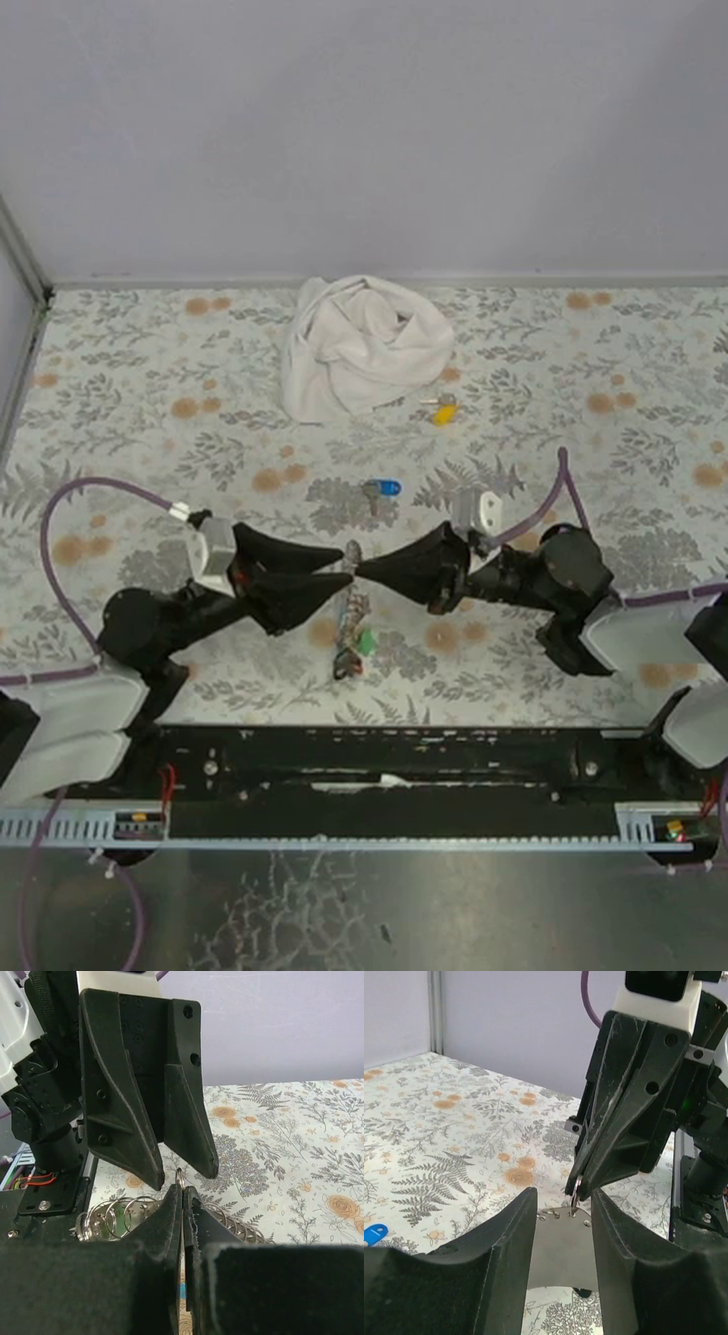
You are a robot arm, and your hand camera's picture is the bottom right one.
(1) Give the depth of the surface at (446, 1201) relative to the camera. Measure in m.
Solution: 0.392m
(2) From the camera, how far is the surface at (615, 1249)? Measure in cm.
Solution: 7.6cm
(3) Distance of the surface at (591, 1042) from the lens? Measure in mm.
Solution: 739mm
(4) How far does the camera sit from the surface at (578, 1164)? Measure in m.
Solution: 0.159m
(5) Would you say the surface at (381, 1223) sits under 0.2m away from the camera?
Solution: no
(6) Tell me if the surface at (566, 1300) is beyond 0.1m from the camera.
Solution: yes
